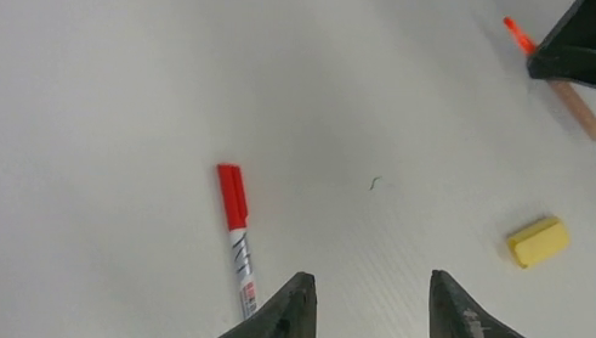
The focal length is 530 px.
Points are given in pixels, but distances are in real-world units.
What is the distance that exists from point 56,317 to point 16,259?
0.127 feet

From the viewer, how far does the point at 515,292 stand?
1.088 feet

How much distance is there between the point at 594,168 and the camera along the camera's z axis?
0.36 metres

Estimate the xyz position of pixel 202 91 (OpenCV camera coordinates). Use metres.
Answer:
(-0.057, -0.047, 0.341)

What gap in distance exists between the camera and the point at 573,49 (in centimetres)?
28.3

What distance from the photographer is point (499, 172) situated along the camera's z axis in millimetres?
349

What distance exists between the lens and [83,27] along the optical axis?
13.52 inches

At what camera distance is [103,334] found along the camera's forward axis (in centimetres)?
30.5

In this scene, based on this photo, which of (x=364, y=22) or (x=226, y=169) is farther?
(x=364, y=22)

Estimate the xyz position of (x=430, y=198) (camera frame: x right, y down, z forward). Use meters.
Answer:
(0.088, 0.020, 0.340)

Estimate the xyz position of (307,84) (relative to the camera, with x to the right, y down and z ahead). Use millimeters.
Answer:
(8, -54, 349)

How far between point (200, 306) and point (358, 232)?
10.5 cm

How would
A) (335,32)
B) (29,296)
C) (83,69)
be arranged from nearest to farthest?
(29,296) < (83,69) < (335,32)

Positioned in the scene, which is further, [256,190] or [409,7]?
[409,7]

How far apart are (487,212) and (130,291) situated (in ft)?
0.75

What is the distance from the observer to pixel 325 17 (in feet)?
1.18

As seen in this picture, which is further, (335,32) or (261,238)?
(335,32)

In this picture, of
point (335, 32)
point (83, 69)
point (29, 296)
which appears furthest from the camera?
point (335, 32)

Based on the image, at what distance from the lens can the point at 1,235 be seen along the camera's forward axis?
1.025 ft

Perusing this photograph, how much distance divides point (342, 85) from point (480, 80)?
9.9 cm

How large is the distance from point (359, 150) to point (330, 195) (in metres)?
0.04

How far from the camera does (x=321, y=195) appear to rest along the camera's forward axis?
334 mm

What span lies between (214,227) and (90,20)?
5.73 inches
